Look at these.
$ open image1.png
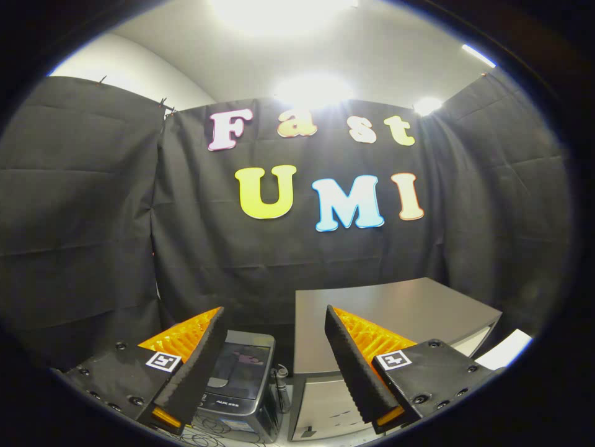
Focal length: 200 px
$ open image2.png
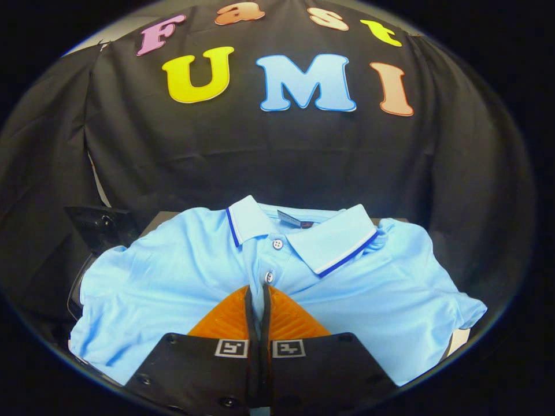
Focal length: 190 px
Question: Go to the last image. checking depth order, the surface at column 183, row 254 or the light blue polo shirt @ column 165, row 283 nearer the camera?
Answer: The light blue polo shirt @ column 165, row 283.

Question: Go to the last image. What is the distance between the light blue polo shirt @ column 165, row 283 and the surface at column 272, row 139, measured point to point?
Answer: 699 mm.

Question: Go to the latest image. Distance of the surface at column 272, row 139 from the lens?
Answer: 709 mm.

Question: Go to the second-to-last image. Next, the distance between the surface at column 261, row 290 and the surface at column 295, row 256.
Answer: 272 mm.

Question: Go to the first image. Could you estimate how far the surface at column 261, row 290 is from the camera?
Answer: 994 mm.

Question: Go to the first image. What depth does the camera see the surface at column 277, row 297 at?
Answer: 997 mm.

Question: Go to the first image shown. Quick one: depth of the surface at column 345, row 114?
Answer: 1112 mm.

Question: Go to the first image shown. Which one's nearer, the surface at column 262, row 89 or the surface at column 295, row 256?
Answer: The surface at column 295, row 256.

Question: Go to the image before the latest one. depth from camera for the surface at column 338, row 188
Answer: 1052 mm.

